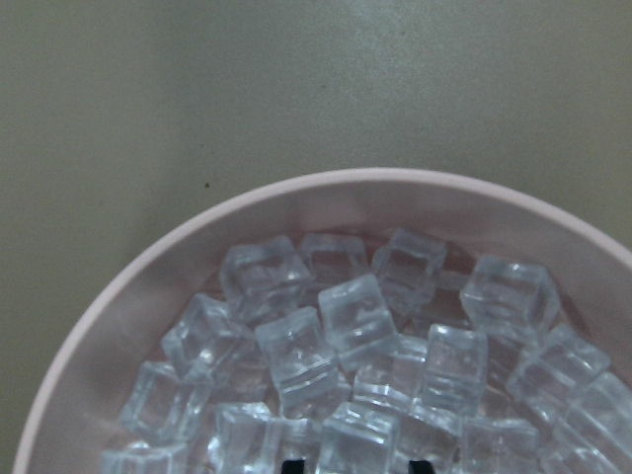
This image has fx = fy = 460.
what is distance of the point at (x=240, y=168) to the camera
Report lengths in centimeters.
roughly 22.3 cm
what is distance of the point at (x=40, y=97) to the camera
Report lengths in centimeters.
roughly 23.4 cm
what is distance of the point at (x=156, y=46) to the camera
Report lengths in centimeters.
roughly 23.0 cm
what is distance of the point at (x=19, y=45) to the camera
Report lengths in centimeters.
roughly 23.6 cm
